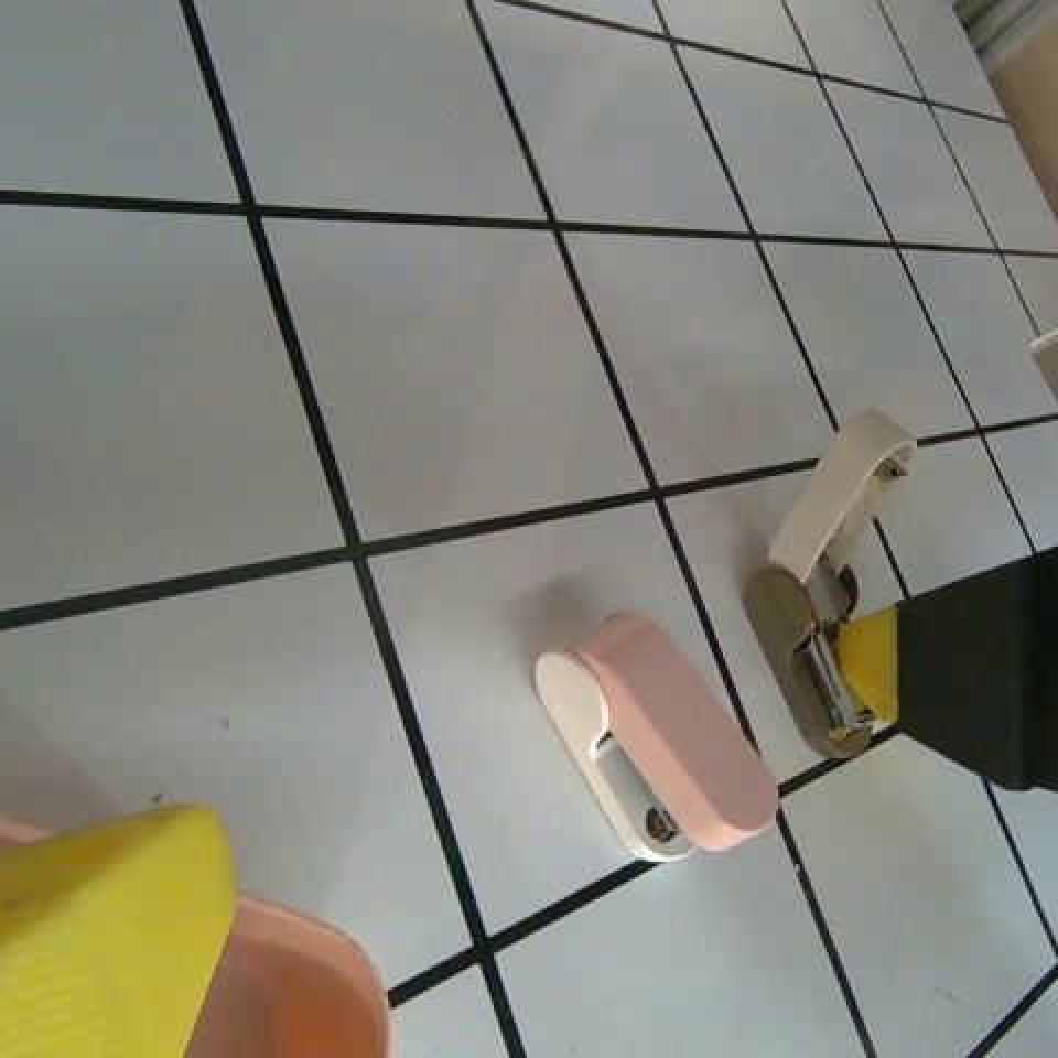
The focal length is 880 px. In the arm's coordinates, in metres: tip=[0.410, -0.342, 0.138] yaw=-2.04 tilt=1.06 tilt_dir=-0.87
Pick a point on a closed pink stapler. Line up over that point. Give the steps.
Closed pink stapler: at (664, 750)
Spot straight below the gripper: (325, 911)
Error right in the image ≈ 0.063 m
Error up in the image ≈ 0.037 m
Image right, in the arm's axes = (cos(yaw), sin(yaw)) = (cos(-2.04), sin(-2.04)) = (-0.452, -0.892)
Image up, in the arm's axes = (-sin(yaw), cos(yaw)) = (0.892, -0.452)
Move = error right * image right + error up * image up = 0.063 * (-0.452, -0.892) + 0.037 * (0.892, -0.452) = (0.005, -0.073) m
New position = tip + move = (0.410, -0.342) + (0.005, -0.073) = (0.415, -0.415) m
Distance to move = sqrt(0.005^2 + (-0.073)^2) = 0.073 m
Lined up before moving (within 0.02 m)? 0.073 >= 0.02, so no
